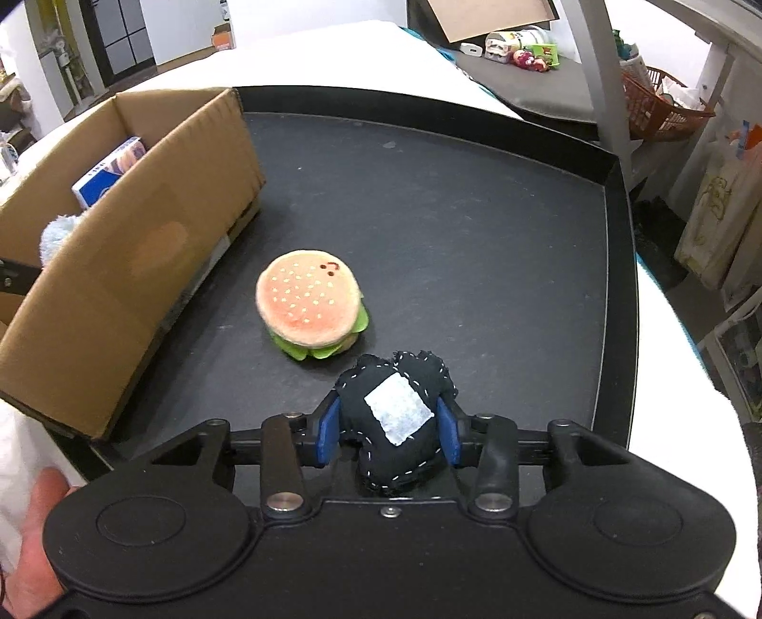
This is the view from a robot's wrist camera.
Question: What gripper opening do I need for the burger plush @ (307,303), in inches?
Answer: I'd estimate 1.9 inches.

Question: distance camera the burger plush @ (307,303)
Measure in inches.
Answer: Depth: 6.4 inches.

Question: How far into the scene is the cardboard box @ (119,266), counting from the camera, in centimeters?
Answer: Depth: 12.6 centimeters.

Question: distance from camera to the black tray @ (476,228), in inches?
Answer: I'd estimate 8.9 inches.

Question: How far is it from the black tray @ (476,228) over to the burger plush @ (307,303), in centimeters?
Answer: They're about 12.6 centimeters apart.

